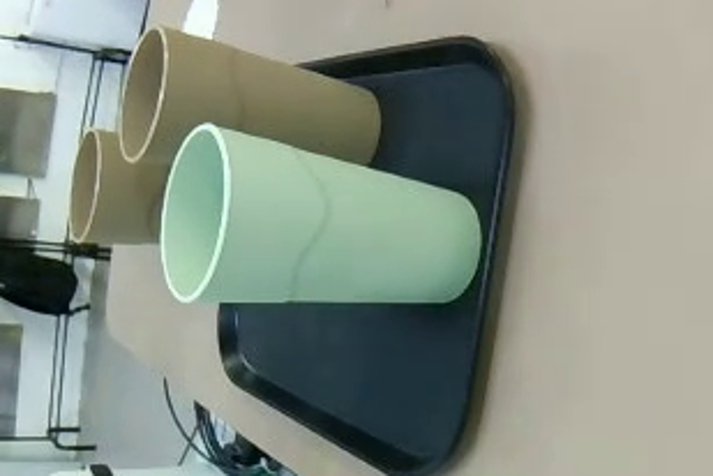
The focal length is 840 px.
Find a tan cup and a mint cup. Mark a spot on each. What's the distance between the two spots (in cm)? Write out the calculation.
Tan cup: pixel (188, 82), depth ≈ 45.8 cm
Mint cup: pixel (268, 220), depth ≈ 37.6 cm
Difference in the image plane ≈ 11.4 cm
Depth difference = 45.8 − 37.6 = 8.2 cm
Straight-line distance = √(difference in the image plane² + depth difference²) = √(11.4² + 8.2²) = 14.0 cm
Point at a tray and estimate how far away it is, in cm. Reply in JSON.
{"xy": [377, 377], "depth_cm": 54.5}
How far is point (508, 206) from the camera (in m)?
0.448
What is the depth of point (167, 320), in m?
0.875
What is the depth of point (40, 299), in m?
3.814
